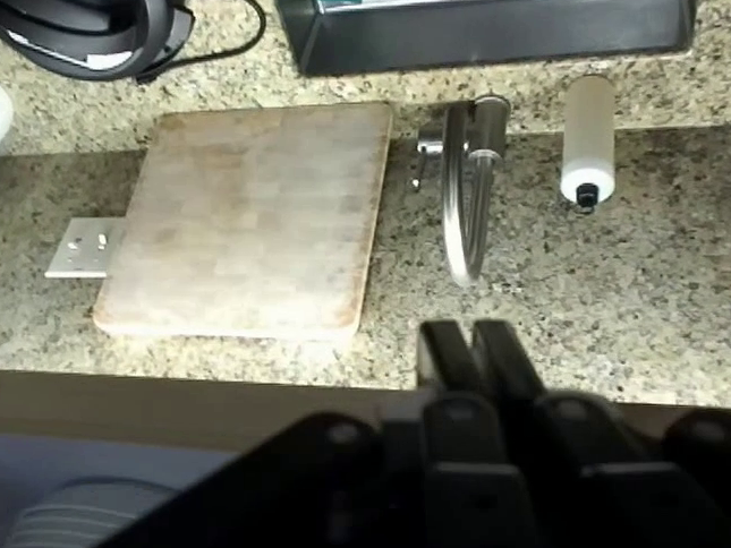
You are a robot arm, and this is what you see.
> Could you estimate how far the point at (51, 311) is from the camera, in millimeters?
1197 mm
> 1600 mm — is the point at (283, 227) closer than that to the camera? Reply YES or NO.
YES
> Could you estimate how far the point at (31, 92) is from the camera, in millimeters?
1295 mm
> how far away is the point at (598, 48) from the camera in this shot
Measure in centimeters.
109.6 cm
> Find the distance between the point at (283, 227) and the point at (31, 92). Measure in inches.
19.8 in
